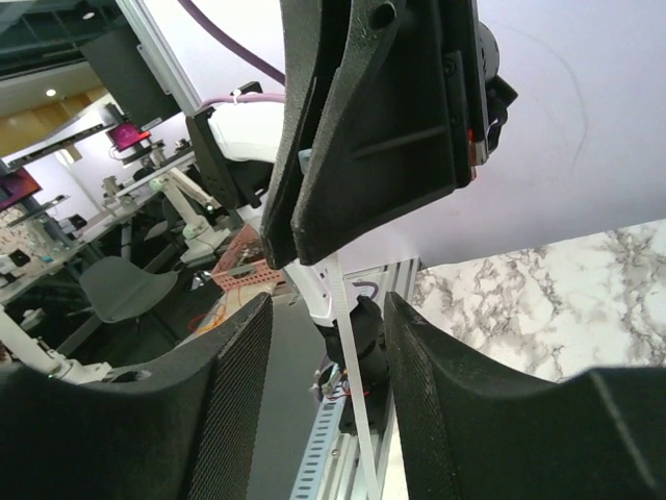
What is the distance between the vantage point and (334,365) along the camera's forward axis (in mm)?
648

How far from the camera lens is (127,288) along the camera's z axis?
177.6cm

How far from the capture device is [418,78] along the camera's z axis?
5.52 inches

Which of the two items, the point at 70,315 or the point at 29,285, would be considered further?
the point at 70,315

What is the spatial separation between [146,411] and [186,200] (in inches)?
51.72

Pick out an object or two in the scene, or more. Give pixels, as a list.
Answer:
- zip tie strip [353, 385]

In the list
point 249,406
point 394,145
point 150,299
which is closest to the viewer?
point 249,406

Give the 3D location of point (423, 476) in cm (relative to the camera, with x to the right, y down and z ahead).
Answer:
(1.9, 4.8, 8.7)

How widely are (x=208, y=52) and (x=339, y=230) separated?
75.5cm

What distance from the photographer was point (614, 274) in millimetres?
596

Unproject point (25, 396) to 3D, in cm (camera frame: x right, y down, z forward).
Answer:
(-2.7, 1.3, 3.5)

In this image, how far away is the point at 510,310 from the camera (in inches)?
24.65

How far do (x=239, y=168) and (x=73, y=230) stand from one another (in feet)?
9.903

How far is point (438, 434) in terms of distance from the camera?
7.5 centimetres

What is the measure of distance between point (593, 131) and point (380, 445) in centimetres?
58.1

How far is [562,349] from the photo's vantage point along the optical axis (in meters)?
0.529

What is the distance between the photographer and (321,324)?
0.554 m
